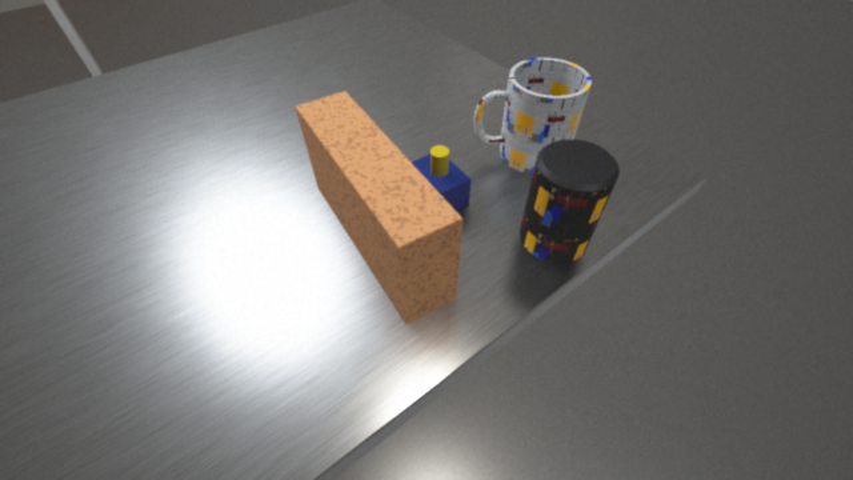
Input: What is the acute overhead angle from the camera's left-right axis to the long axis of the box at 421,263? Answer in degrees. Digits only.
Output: 59
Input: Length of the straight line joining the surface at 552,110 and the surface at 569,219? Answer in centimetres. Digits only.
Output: 15
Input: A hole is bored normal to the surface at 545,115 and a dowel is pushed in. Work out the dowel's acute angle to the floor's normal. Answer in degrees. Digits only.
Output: 90
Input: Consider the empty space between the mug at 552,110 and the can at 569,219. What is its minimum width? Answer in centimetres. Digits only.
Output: 7
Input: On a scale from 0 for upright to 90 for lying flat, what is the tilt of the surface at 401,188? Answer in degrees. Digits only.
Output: 90
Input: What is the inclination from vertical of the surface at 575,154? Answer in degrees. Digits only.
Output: 90
